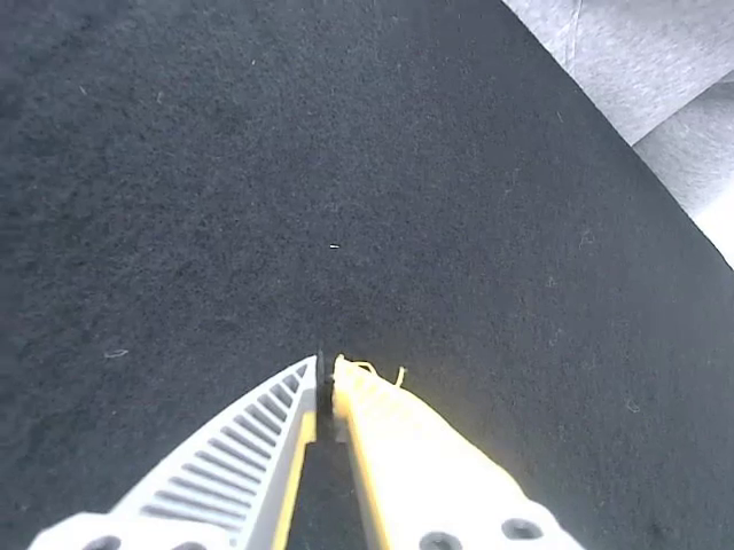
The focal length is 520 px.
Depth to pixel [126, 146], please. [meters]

0.173 metres

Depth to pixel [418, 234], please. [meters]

0.237 metres

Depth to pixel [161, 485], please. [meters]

0.087 metres

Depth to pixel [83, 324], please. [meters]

0.153 metres

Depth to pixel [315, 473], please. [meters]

0.181 metres

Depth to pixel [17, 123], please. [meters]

0.157 metres

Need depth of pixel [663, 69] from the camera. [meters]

0.358 metres

